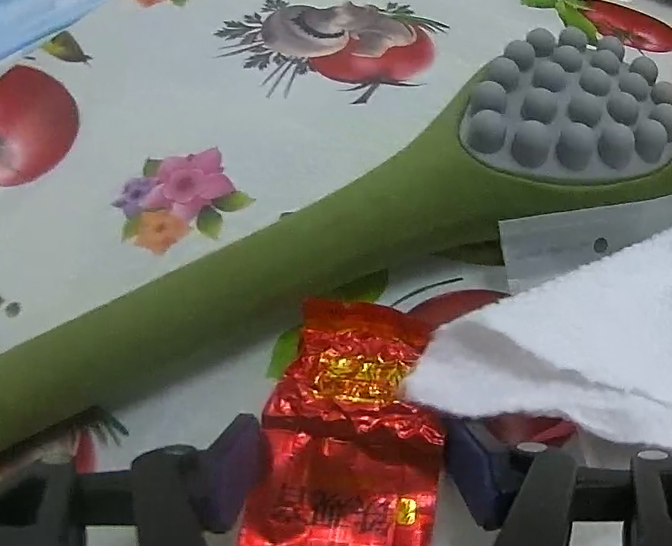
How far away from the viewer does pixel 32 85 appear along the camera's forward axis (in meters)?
0.251

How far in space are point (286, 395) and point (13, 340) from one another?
0.124m

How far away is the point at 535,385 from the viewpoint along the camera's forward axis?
0.148 metres

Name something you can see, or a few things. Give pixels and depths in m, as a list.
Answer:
- red foil packet (341, 474): 0.142 m
- glossy tablecloth (56, 249): 0.220 m
- long green massager (161, 316): 0.173 m

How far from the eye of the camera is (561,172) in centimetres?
18.1

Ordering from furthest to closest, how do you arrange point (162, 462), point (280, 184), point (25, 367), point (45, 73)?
point (45, 73) > point (280, 184) > point (25, 367) > point (162, 462)

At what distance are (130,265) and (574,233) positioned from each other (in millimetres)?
169

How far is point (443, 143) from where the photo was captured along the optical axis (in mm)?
195

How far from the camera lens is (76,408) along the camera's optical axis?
168mm

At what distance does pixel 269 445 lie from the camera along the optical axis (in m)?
0.144

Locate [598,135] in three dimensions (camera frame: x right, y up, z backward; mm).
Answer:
(95, 51, -182)

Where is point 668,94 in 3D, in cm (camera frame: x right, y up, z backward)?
(13.1, 7.2, -18.5)

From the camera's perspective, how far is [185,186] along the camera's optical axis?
9.26 inches

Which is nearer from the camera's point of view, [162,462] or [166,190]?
[162,462]

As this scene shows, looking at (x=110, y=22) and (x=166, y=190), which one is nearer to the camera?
(x=166, y=190)

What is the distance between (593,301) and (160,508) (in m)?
0.139

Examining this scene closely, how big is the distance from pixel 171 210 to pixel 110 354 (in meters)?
0.080

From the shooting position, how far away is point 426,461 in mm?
143
